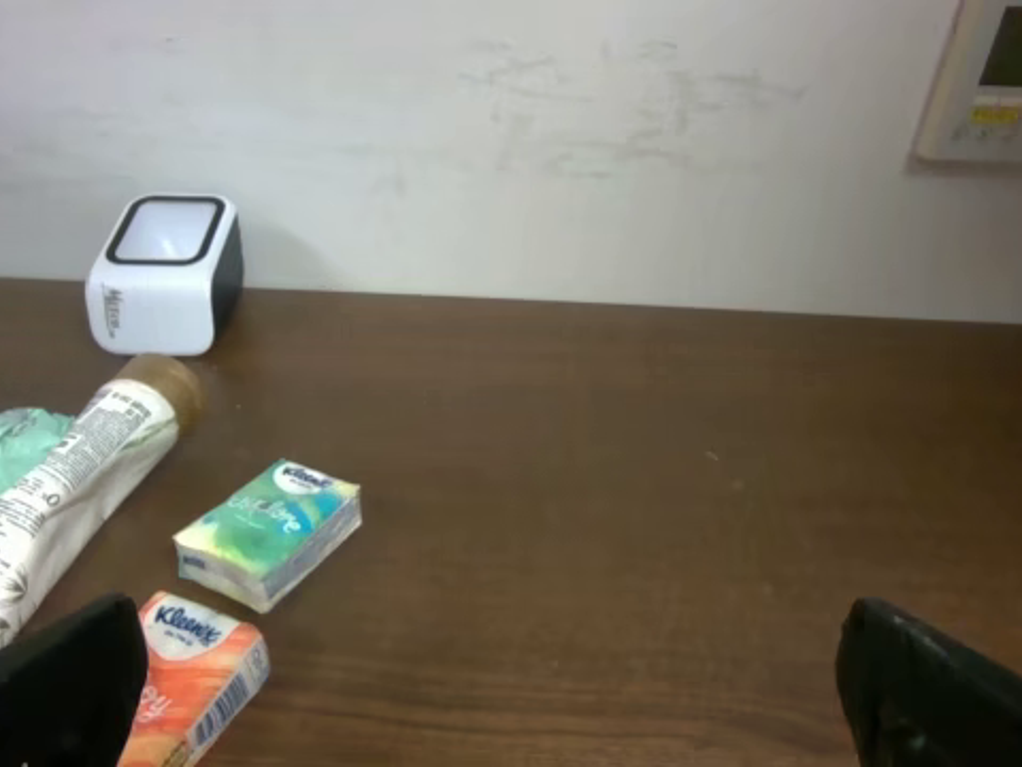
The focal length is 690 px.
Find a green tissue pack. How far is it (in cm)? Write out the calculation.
Pixel: (250, 550)
Opposite edges: (207, 585), (329, 478)
Apparent size = √((329 − 207)² + (585 − 478)²) = 162 px
Real size ≈ 7.3 cm
Distance from the camera = focal length × real size ÷ apparent size = 690 × 7.3 ÷ 162 = 31.1 cm
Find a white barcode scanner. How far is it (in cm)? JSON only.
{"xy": [165, 280], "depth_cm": 48.8}
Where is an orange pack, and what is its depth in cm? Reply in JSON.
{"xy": [207, 650], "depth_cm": 26.3}
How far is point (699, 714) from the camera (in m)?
0.27
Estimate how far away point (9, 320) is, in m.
0.56
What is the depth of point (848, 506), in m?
0.39
